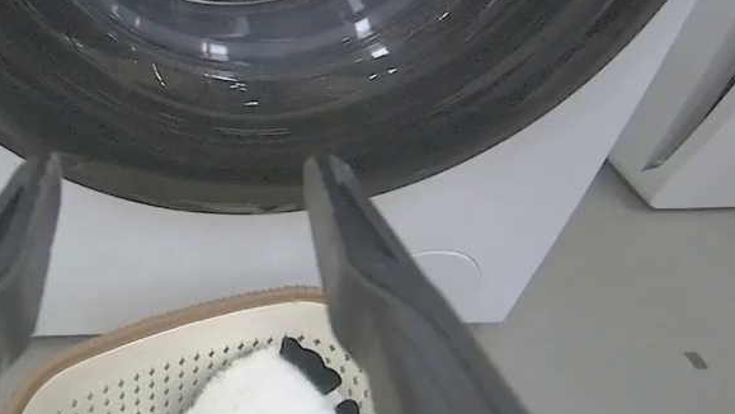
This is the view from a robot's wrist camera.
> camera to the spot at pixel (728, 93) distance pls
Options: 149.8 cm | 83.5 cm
83.5 cm
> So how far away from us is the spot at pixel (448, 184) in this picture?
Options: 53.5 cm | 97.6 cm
53.5 cm
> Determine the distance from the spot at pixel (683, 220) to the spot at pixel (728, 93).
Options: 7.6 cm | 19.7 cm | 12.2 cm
19.7 cm
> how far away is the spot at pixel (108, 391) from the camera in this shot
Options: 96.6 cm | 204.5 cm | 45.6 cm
45.6 cm
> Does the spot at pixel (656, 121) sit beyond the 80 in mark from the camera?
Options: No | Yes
No
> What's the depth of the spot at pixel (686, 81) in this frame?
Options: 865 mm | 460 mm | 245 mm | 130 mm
865 mm
